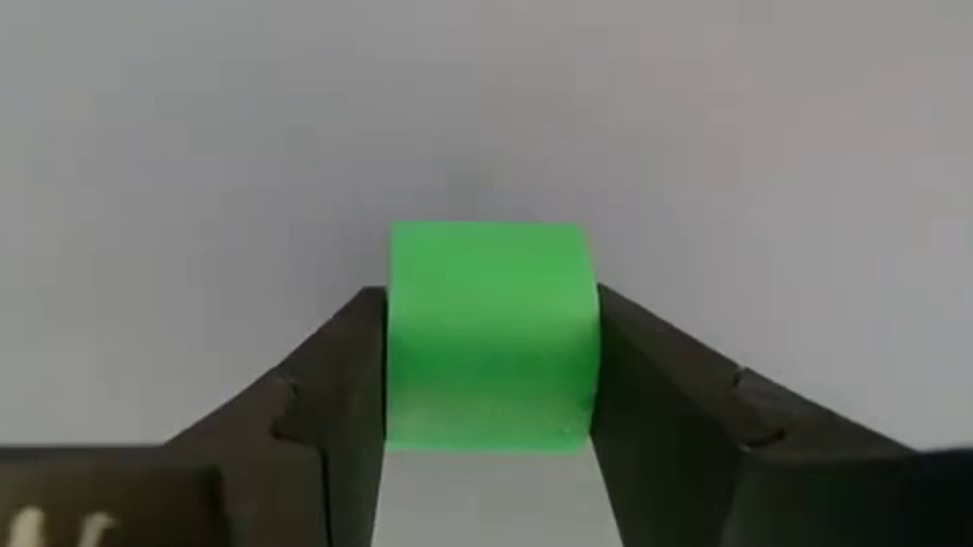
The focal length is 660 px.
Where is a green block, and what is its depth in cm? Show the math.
Location: (491, 304)
Edges: (493, 223), (493, 448)
Span in the image = 448 - 223 = 225 px
Real span: about 3.1 cm
Distance from the camera = focal length * real span / span in the image = 660 * 3.1 / 225 = 9.1 cm
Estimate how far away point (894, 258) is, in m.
0.14
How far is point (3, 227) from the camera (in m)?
0.11
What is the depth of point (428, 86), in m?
0.12
